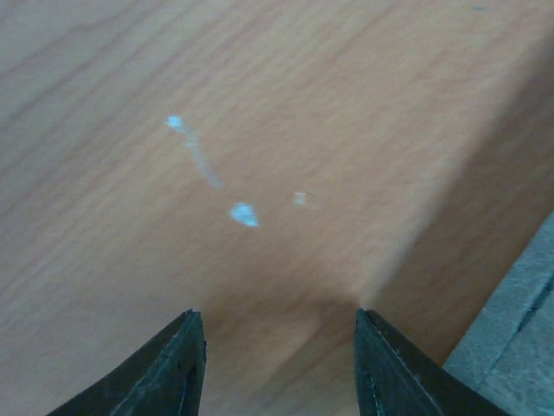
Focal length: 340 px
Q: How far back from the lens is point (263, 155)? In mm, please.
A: Approximately 97 millimetres.
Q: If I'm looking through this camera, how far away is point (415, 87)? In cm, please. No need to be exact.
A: The camera is 9 centimetres from point (415, 87).
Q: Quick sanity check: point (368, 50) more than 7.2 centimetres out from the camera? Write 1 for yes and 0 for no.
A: 1
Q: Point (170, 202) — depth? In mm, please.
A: The camera is 99 millimetres from point (170, 202).
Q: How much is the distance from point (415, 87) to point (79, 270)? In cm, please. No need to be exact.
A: Somewhere around 11 centimetres.
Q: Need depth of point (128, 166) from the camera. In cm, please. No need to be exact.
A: Approximately 10 centimetres.
